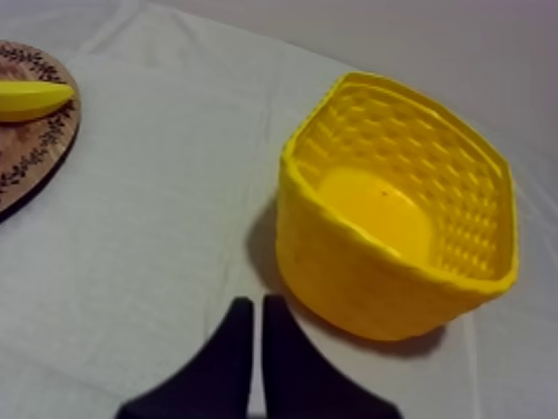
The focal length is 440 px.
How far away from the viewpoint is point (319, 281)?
283mm

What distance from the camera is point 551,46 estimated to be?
1.800 feet

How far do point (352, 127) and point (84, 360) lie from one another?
0.308 meters

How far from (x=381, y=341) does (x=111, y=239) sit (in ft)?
0.713

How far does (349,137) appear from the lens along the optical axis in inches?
16.32

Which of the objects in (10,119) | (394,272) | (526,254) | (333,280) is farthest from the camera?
(526,254)

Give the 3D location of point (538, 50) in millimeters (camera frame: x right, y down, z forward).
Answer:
(407, -249, 558)

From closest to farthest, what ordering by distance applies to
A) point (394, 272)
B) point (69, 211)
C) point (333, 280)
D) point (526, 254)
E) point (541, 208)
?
point (394, 272)
point (333, 280)
point (69, 211)
point (526, 254)
point (541, 208)

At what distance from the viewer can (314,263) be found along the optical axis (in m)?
0.275

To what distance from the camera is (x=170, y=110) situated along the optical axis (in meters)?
0.419

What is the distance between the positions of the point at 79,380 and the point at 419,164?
1.170 ft

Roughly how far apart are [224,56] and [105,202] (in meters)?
0.285

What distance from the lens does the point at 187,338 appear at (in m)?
0.272

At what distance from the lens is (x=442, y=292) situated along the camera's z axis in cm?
23.9

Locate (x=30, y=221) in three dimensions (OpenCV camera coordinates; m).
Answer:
(-0.186, 0.009, 0.287)

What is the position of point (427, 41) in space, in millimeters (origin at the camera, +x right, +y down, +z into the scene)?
(221, -250, 584)

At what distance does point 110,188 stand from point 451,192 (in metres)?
0.315

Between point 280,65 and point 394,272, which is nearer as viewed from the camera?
point 394,272

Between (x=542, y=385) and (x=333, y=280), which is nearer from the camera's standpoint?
(x=333, y=280)

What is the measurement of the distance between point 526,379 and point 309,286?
236 mm

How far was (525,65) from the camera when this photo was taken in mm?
578

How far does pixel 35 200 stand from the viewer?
0.300 metres

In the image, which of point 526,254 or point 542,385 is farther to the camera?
point 526,254
